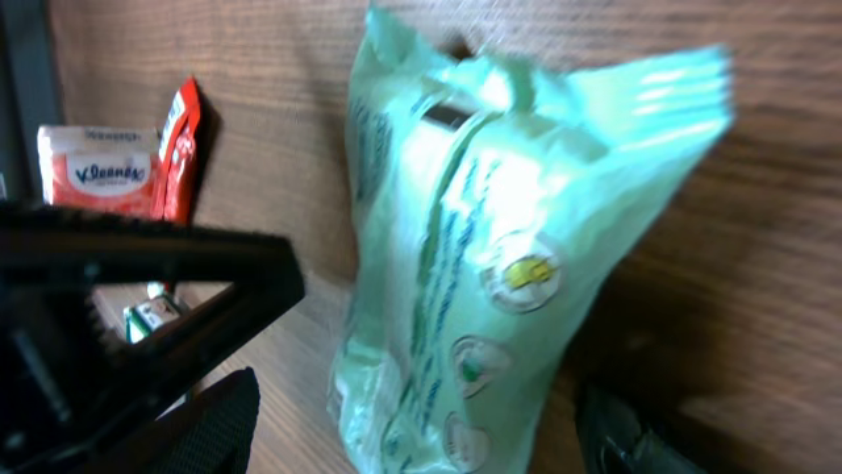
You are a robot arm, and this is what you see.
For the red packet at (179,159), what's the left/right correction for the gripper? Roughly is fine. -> 4 inches to the left or so.
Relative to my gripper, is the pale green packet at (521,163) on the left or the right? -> Right!
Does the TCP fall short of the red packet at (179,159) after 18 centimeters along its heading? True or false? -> false
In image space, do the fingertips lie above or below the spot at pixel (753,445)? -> The fingertips appear above the spot at pixel (753,445) in the picture.
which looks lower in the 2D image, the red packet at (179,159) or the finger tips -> In the 2D image, the finger tips appear lower than the red packet at (179,159).
